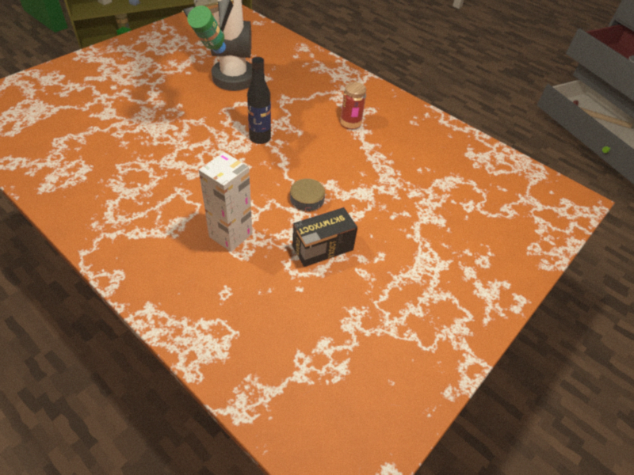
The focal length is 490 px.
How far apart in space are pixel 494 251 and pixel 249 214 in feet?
1.87

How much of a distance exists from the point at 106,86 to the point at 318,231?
2.856 feet

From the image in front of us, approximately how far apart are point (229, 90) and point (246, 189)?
0.60 metres

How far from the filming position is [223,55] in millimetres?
1417

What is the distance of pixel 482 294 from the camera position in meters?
1.06

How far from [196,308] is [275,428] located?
0.29 metres

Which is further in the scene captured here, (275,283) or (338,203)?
(338,203)

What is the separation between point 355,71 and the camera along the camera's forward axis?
1596 millimetres

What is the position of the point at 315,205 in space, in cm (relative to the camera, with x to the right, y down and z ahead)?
(-0.5, -7.6, 116.7)

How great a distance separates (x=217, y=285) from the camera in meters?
1.03

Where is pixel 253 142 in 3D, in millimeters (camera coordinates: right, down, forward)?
(-170, -258, 1330)

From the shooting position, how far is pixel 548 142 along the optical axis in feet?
8.06

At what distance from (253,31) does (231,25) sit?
1.373 ft

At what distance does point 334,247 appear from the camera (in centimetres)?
106.8

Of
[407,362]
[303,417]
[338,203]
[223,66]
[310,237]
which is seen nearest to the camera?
[303,417]

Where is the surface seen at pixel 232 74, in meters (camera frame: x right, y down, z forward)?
(-0.251, -0.488, 1.466)

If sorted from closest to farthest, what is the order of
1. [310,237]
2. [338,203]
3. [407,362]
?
[407,362]
[310,237]
[338,203]

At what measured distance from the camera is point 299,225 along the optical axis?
1043 millimetres

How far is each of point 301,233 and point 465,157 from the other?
0.58m

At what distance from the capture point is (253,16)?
179.4cm

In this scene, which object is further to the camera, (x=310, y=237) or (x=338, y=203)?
(x=338, y=203)

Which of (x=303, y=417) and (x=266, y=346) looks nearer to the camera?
(x=303, y=417)

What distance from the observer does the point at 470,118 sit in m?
2.54
